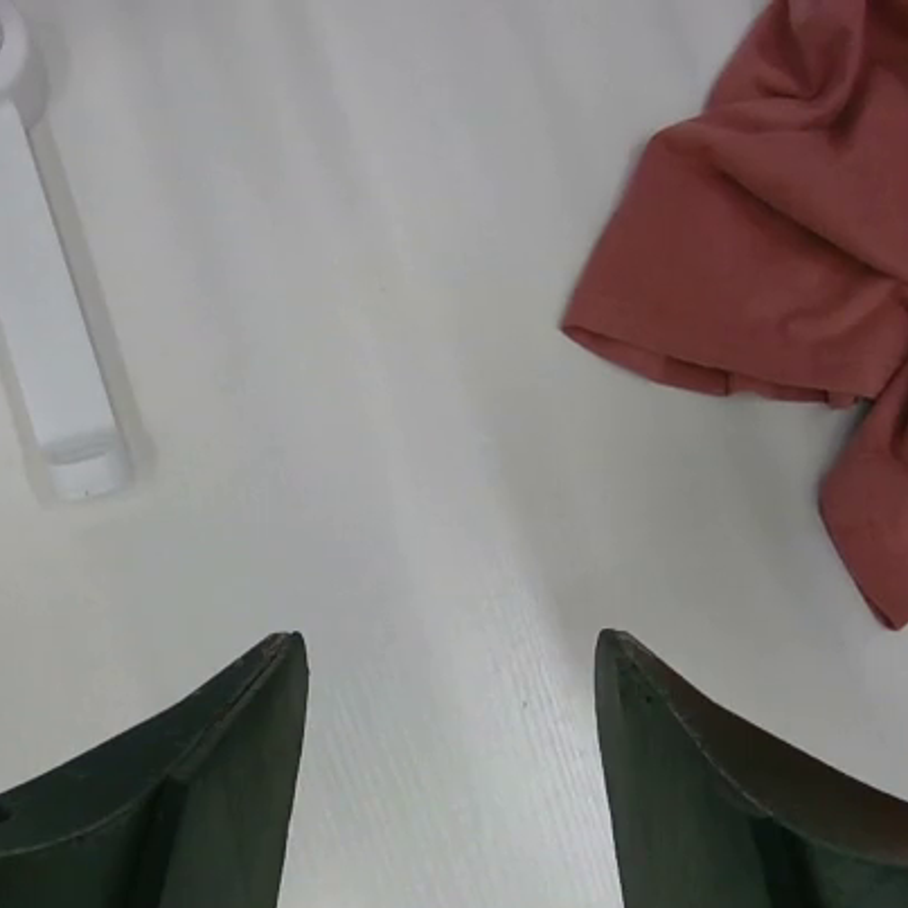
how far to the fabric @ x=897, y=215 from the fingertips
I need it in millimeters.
about 359 millimetres
